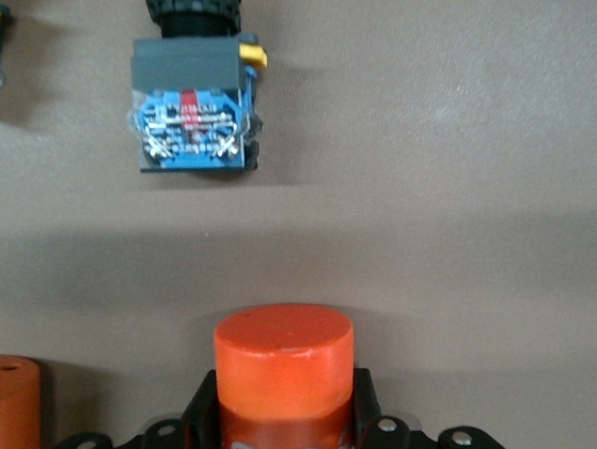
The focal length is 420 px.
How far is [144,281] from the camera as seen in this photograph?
162 mm

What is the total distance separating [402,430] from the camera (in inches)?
4.37

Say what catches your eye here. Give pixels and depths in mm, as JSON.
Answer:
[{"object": "upright orange cylinder", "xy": [284, 376], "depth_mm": 118}]

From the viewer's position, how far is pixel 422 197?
15.1 centimetres

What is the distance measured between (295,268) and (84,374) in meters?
0.097

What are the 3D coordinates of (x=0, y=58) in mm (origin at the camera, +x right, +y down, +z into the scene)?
(-108, -60, 155)

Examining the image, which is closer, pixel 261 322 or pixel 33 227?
pixel 261 322

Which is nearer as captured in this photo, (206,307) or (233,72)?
(233,72)

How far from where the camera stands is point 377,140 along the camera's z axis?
15.0 cm

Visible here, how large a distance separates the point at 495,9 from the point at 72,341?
20.1 cm

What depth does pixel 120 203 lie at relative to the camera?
0.159 meters

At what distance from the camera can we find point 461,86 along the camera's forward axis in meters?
0.145

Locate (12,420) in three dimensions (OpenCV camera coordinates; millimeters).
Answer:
(-99, 68, 144)

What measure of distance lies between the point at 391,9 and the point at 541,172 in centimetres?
7.9

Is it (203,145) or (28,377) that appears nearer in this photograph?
(203,145)

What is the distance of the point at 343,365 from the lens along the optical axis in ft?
0.417

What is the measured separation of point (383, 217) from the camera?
153 millimetres
